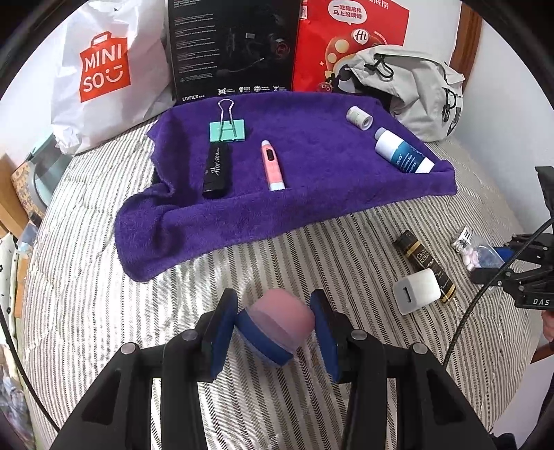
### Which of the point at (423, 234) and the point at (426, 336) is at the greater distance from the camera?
The point at (423, 234)

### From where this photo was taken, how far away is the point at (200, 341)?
7.3 cm

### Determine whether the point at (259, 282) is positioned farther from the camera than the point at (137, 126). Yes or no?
No

